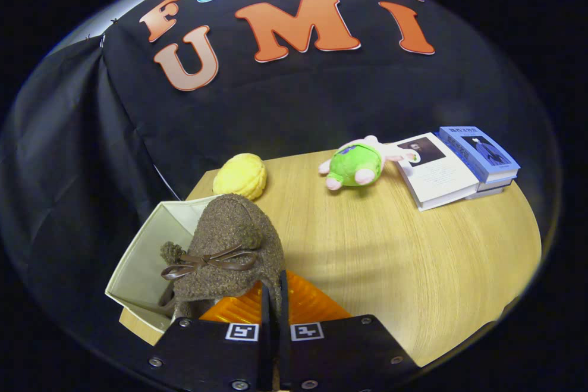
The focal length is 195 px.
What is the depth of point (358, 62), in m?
0.442
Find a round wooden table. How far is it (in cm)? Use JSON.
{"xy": [413, 267], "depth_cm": 25.8}
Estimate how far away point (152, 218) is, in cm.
33.9
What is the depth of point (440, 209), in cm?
31.5
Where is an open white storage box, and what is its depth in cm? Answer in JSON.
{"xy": [143, 260], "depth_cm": 28.4}
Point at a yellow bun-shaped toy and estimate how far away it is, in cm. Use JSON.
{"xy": [241, 175], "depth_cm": 50.1}
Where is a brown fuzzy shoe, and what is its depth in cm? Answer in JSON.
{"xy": [229, 248], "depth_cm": 12.9}
